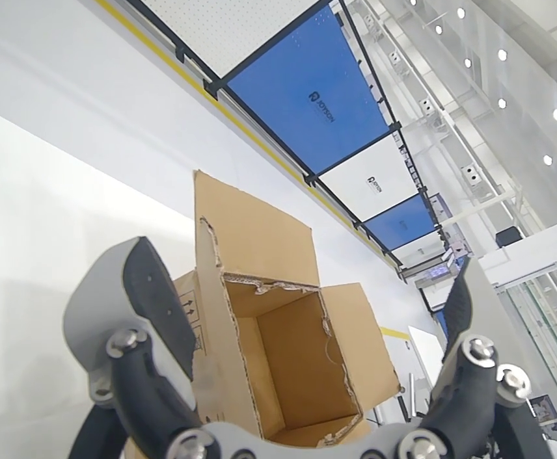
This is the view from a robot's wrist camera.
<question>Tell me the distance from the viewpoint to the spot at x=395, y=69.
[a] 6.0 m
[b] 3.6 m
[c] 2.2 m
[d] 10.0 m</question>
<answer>[a] 6.0 m</answer>
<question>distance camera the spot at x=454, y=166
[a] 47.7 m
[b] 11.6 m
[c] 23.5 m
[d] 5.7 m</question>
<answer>[d] 5.7 m</answer>
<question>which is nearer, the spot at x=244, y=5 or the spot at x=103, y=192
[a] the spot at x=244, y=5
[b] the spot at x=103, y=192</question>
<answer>[b] the spot at x=103, y=192</answer>
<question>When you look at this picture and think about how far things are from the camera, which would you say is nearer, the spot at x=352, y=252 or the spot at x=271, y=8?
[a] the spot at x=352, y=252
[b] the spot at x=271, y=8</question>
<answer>[b] the spot at x=271, y=8</answer>
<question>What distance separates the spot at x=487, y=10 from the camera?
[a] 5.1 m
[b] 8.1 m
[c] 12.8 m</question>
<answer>[a] 5.1 m</answer>
